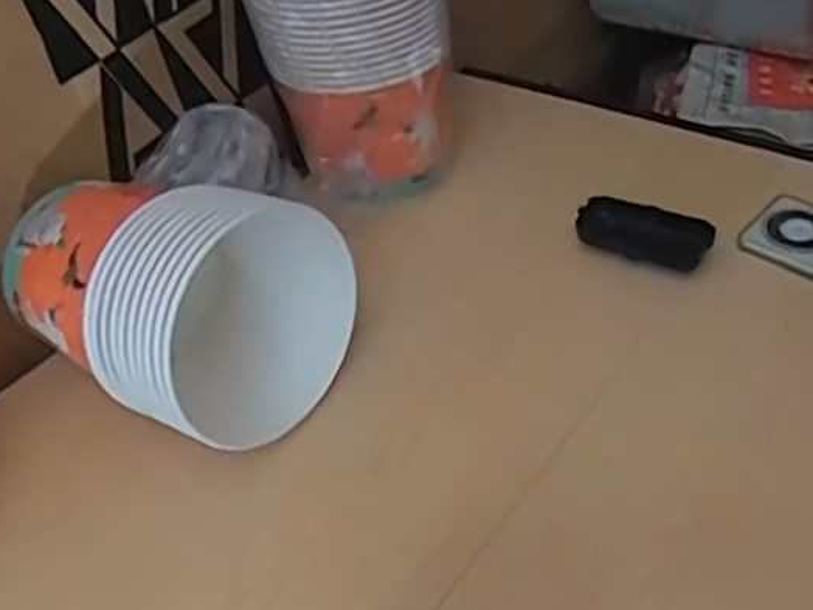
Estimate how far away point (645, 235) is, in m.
0.74
